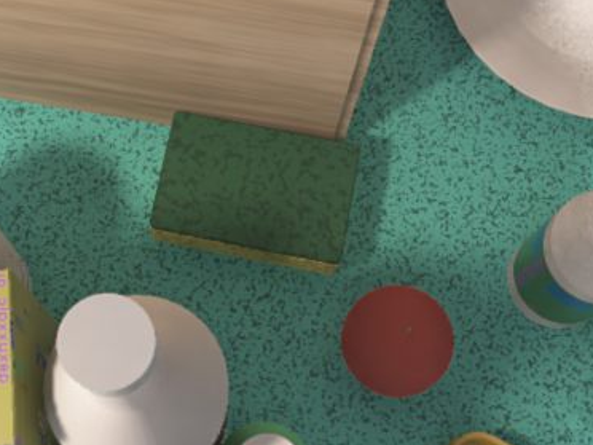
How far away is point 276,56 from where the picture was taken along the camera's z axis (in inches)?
21.00

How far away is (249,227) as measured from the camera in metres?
0.60

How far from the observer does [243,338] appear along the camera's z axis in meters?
0.62

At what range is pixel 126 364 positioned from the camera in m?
0.31

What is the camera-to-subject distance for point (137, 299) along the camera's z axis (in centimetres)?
42.7

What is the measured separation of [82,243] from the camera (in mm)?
629

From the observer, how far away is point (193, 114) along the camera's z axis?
0.62 meters

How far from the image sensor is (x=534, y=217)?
0.65 metres

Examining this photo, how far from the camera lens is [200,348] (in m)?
0.41
